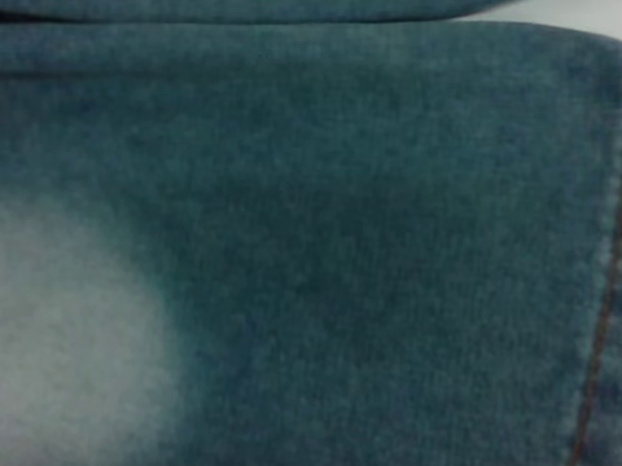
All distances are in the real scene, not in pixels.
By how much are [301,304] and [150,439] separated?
0.188 feet

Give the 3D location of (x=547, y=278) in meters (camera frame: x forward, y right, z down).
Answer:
(0.214, 0.065, 0.013)

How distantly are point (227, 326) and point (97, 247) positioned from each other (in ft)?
0.17

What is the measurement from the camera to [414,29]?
24.1 cm

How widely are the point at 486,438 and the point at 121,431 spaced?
4.10 inches

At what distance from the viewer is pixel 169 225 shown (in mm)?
246

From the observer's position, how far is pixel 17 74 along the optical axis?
0.869ft

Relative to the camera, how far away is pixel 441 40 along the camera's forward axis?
239 millimetres

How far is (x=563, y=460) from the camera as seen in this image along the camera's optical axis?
0.661ft

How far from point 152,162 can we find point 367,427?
0.11 metres

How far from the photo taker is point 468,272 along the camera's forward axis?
0.22 m

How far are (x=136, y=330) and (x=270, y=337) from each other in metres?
0.04

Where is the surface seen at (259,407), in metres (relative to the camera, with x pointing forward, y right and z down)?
(0.224, -0.014, 0.049)

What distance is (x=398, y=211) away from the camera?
23.1cm

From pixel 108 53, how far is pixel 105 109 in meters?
0.02

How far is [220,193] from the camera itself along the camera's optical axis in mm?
245

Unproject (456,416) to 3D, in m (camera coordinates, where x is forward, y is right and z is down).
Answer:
(0.210, 0.039, 0.049)

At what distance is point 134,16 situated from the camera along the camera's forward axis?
0.26 meters
